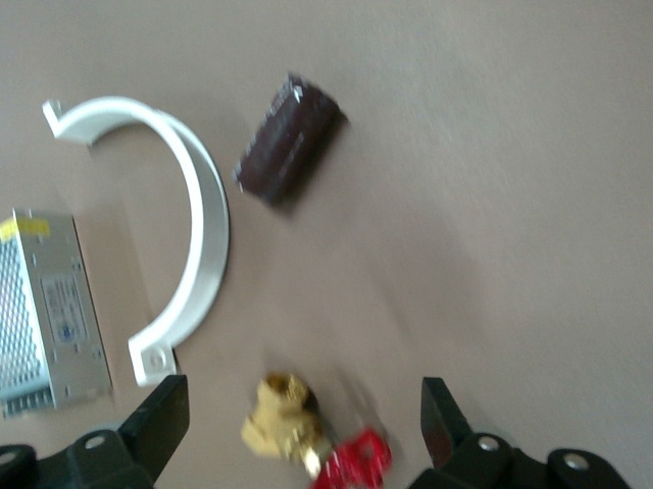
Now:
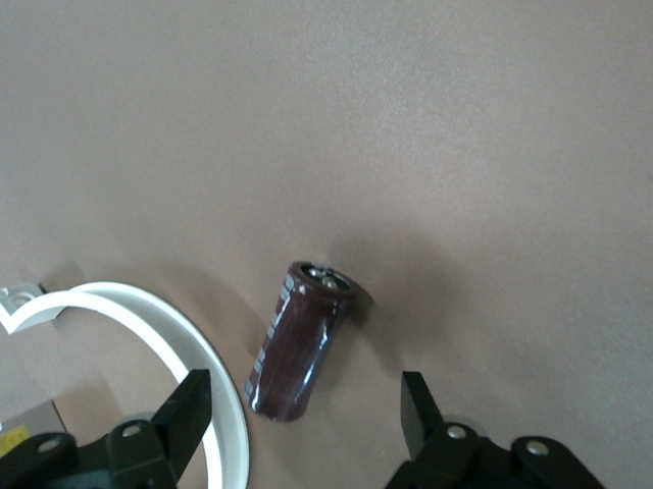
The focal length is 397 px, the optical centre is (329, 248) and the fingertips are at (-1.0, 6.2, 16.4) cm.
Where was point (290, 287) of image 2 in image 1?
[285, 83]
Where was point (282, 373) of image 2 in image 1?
[267, 153]
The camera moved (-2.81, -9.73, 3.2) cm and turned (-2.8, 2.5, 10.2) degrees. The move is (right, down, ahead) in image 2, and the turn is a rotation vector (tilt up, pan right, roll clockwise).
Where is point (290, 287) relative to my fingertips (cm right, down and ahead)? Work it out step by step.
Same point in image 1: (285, 83)
Lens distortion: small
Corrected for the turn = (285, 83) rotated by (2.8, -2.5, -10.2) degrees = (235, 71)
Shift in y = 71 - 287 = -216 px
Pixels from centre = 71 - 248 = -177 px
Depth = (focal length * move down - pixels from centre * move ahead) / shift = (397 * (-9.73) - (-177) * 3.2) / (-216) = (-3862.81 - (-566.4)) / (-216) = -3296.41 / (-216) = 15.3 cm
Right of the camera = (x - centre x) * depth / focal length = (290 - 329) * 15.3 / 397 = -1.5 cm
Down from the camera = (y - centre y) * depth / focal length = (287 - 248) * 15.3 / 397 = 1.5 cm
From the fingertips = (right, down, depth) - fingertips = (-1.5, 1.5, 15.3) - (-1.0, 6.2, 16.4) = (-0.5, -4.7, -1.1) cm
Would closing now pinch that exact spot? no
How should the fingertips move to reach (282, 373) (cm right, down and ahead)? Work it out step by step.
Same point in image 1: (267, 153)
Lens distortion: small
Corrected for the turn = (267, 153) rotated by (2.8, -2.5, -10.2) degrees = (230, 146)
Shift in y = 146 - 373 = -227 px
Pixels from centre = 146 - 248 = -102 px
Depth = (focal length * move down - pixels from centre * move ahead) / shift = (397 * (-9.73) - (-102) * 3.2) / (-227) = (-3862.81 - (-326.4)) / (-227) = -3536.41 / (-227) = 15.6 cm
Right of the camera = (x - centre x) * depth / focal length = (282 - 329) * 15.6 / 397 = -1.8 cm
Down from the camera = (y - centre y) * depth / focal length = (373 - 248) * 15.6 / 397 = 4.9 cm
From the fingertips = (right, down, depth) - fingertips = (-1.8, 4.9, 15.6) - (-1.0, 6.2, 16.4) = (-0.8, -1.3, -0.8) cm
Would closing now pinch that exact spot? maybe
